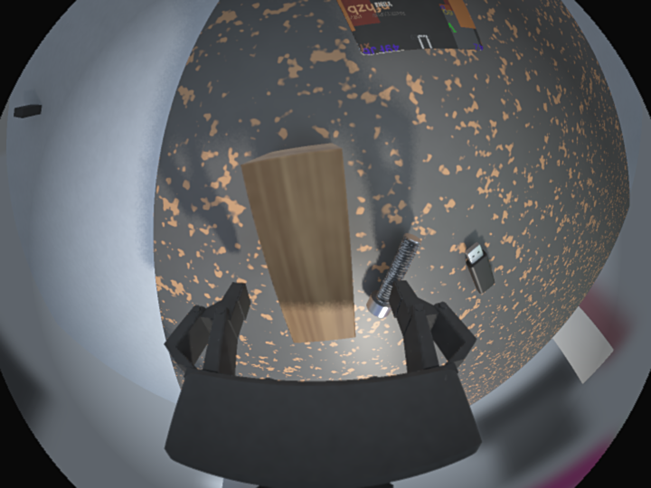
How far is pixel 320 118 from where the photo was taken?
9.9 cm

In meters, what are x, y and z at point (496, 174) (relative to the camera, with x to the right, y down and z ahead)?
(0.119, -0.048, 0.112)

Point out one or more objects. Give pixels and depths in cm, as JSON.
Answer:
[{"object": "card", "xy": [408, 27], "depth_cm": 7.0}, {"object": "bolt", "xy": [394, 273], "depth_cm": 13.1}, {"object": "USB stick", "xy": [479, 267], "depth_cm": 13.6}, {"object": "block", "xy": [306, 238], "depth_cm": 7.5}]

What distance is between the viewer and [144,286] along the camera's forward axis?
115.8 centimetres

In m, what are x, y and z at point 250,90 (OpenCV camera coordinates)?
(-0.039, -0.080, 0.089)

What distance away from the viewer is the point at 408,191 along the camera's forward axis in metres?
0.118

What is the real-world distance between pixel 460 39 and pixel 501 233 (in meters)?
0.145

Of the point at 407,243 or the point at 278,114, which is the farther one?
the point at 407,243

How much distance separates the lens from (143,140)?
724mm

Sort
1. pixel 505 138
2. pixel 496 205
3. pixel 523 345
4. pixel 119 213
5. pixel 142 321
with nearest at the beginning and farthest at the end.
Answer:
pixel 505 138, pixel 496 205, pixel 523 345, pixel 119 213, pixel 142 321

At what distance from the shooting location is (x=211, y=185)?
4.42 inches

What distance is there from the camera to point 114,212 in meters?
0.884

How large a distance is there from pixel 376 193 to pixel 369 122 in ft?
0.133

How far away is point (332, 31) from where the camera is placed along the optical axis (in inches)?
2.90

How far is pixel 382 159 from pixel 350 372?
8.55 inches

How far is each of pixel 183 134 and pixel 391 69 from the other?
0.122 meters

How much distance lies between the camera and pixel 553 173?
10.7 cm

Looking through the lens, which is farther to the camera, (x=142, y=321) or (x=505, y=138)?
(x=142, y=321)
